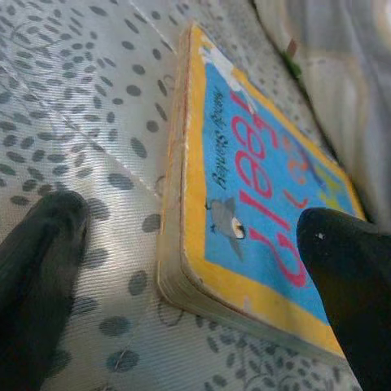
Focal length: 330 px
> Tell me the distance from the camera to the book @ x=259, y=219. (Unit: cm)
Roughly 13.7 cm from the viewpoint.
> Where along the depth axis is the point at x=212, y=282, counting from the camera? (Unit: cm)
It's 9.8 cm away.
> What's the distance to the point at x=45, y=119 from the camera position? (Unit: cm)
Roughly 11.0 cm.
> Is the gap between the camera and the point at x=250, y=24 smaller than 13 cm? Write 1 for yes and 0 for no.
0
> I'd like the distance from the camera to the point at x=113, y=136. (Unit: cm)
The camera is 12.0 cm from the point at x=113, y=136.
